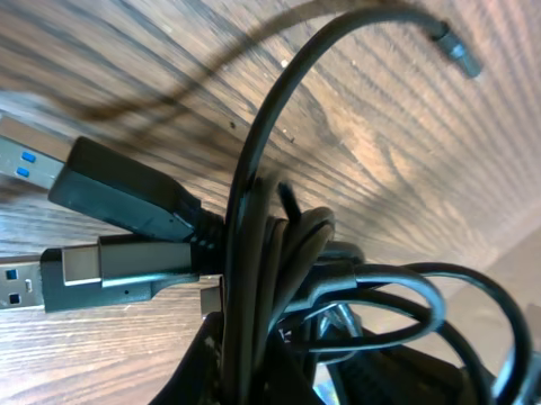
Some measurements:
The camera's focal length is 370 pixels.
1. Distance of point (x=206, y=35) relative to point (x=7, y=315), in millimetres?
110
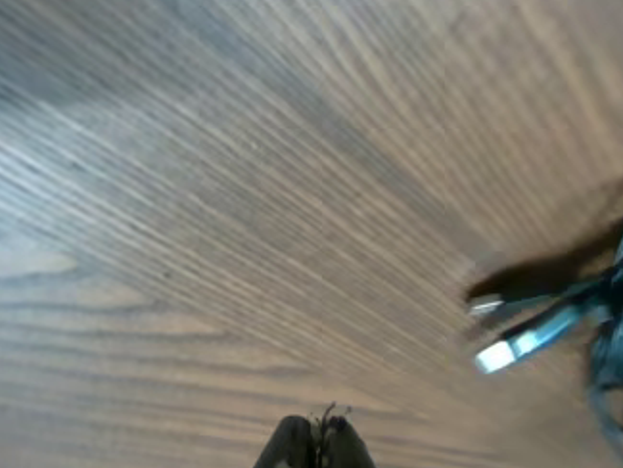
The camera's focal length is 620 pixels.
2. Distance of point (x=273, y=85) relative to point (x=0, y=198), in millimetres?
84
